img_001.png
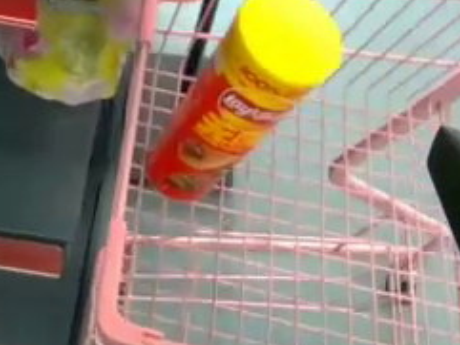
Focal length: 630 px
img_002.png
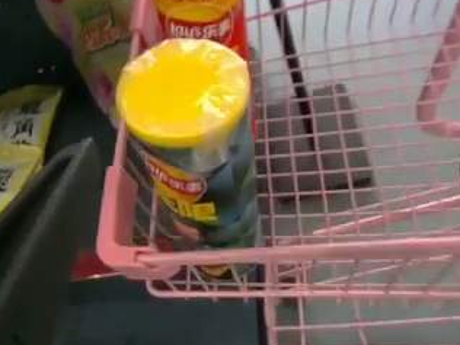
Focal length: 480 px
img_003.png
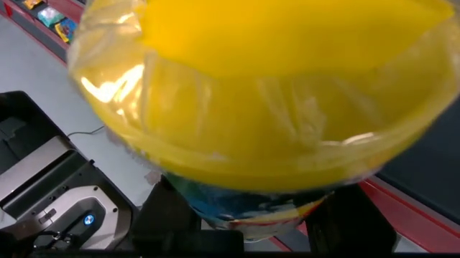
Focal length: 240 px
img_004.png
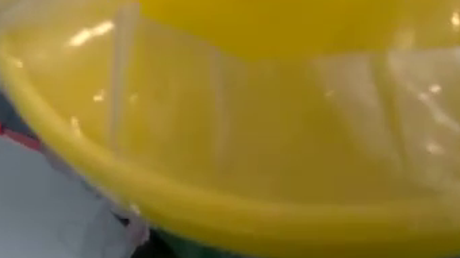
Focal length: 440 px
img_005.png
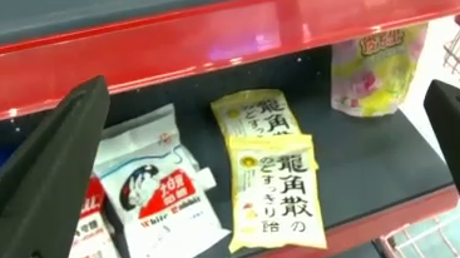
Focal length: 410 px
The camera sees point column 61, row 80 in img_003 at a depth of 1.632 m.
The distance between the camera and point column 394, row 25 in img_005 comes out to 0.283 m.
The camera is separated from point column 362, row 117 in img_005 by 0.733 m.
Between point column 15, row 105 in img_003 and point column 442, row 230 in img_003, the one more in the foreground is point column 442, row 230 in img_003.
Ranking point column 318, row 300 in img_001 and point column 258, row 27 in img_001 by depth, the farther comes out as point column 318, row 300 in img_001.
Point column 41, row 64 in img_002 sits 0.720 m from the camera.
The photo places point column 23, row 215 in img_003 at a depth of 0.399 m.
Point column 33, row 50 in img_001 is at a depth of 0.620 m.
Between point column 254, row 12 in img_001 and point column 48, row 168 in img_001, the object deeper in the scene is point column 48, row 168 in img_001.
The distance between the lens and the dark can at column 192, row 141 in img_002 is 0.227 m.
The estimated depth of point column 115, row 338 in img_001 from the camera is 0.378 m.
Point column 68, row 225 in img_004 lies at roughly 1.234 m from the camera.
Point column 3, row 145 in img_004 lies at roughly 1.355 m from the camera.
